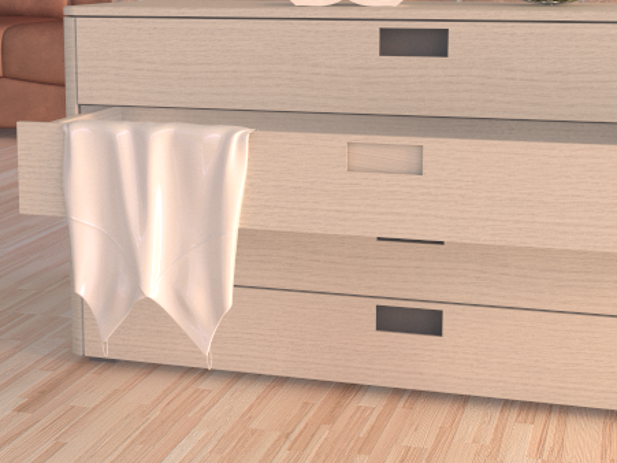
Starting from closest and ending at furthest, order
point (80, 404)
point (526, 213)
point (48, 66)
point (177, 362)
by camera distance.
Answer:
1. point (526, 213)
2. point (80, 404)
3. point (177, 362)
4. point (48, 66)

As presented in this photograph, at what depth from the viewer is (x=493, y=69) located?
5.90 feet

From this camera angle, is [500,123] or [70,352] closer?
[500,123]

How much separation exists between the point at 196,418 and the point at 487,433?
1.43 feet

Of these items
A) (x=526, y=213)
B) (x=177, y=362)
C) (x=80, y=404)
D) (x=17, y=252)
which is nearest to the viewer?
(x=526, y=213)

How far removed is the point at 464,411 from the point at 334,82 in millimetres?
543

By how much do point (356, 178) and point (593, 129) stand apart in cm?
46

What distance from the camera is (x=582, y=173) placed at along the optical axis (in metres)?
1.59

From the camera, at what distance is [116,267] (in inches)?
70.2

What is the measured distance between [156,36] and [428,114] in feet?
1.50

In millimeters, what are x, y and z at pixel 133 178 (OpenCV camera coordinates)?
(-253, -76, 1741)

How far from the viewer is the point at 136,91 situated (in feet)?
6.41

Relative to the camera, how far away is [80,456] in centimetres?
171

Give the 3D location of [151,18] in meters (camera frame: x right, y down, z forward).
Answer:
(-0.25, -0.34, 1.92)

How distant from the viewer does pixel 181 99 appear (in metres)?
1.94

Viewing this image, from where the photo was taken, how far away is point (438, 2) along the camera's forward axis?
2.16 metres

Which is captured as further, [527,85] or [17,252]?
[17,252]

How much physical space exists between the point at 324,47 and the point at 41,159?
1.52ft

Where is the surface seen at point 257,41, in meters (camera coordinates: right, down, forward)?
(-0.08, -0.30, 1.88)

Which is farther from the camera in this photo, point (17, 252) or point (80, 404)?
point (17, 252)

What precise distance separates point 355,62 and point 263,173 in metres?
0.27

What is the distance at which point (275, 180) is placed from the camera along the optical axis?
5.59 feet

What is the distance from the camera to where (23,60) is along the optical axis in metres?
4.58
